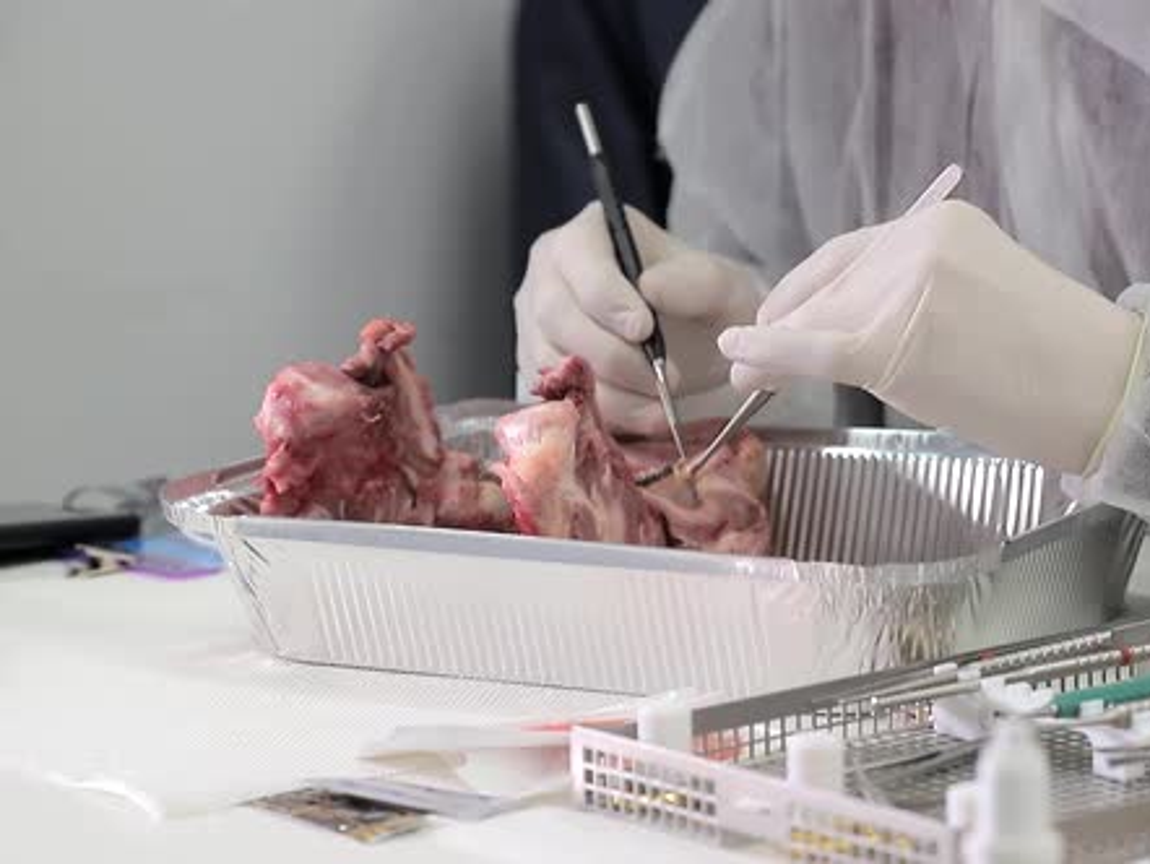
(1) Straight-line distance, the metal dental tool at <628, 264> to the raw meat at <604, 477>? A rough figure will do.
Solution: 21cm.
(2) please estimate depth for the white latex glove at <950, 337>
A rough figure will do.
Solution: 114cm.
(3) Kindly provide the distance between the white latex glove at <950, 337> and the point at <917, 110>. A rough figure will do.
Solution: 50cm.
